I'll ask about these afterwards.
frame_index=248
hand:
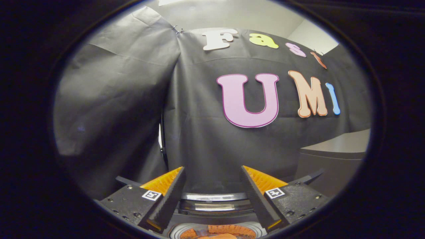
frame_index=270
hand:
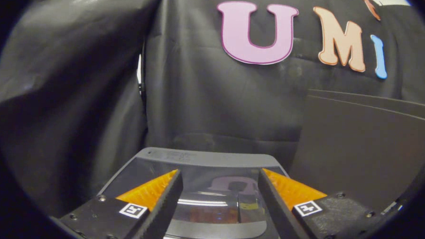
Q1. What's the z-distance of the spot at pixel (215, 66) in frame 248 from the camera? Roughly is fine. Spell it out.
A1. Forty-eight centimetres

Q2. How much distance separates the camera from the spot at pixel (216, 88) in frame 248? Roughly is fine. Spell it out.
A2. Forty-six centimetres

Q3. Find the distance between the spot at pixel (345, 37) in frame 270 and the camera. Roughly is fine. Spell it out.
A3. Thirty-seven centimetres

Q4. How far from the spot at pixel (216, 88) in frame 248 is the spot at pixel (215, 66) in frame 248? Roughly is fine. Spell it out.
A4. Fifteen centimetres

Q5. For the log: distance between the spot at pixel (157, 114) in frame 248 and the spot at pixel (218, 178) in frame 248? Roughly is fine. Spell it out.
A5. Forty centimetres

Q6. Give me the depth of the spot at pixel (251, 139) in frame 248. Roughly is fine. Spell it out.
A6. Forty-one centimetres

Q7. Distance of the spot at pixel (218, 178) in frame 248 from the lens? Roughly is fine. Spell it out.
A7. Forty centimetres

